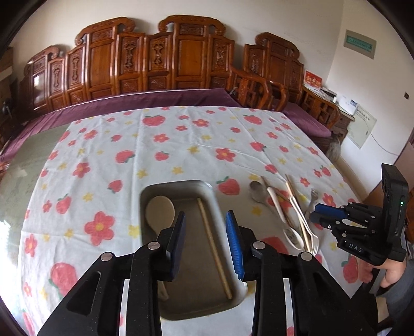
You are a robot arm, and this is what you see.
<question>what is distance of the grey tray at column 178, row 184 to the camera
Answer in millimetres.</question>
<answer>270 mm</answer>
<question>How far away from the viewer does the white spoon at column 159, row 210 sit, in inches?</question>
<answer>10.2 in</answer>
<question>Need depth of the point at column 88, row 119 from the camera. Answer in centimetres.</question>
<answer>48.5 cm</answer>
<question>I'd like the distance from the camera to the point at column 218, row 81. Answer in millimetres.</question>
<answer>1119 mm</answer>
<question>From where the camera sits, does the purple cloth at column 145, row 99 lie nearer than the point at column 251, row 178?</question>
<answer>no</answer>
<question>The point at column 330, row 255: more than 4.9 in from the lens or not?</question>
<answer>yes</answer>
